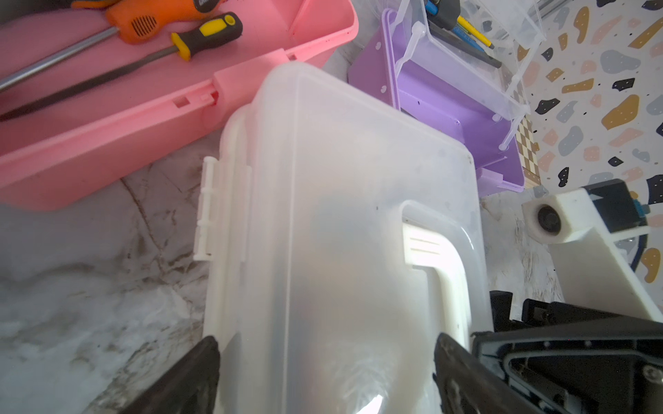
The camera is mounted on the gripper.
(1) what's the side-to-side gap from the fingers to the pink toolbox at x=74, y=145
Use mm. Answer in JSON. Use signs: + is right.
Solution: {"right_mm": -101}
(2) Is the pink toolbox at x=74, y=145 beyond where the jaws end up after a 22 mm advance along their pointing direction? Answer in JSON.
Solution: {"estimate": true}
